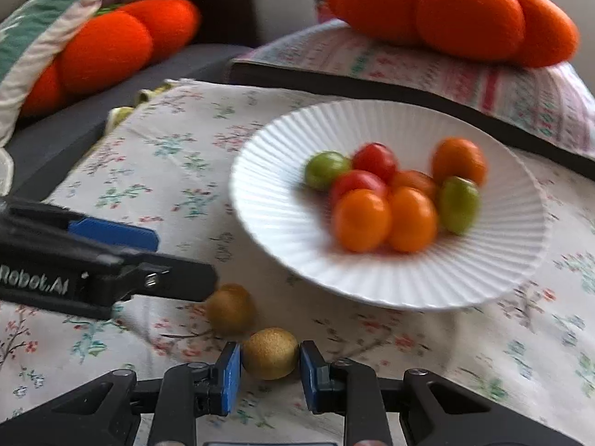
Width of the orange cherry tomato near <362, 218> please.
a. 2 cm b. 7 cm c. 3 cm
c
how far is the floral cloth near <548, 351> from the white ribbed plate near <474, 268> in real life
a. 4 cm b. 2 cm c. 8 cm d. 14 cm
c
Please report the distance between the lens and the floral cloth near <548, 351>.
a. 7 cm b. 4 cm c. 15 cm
c
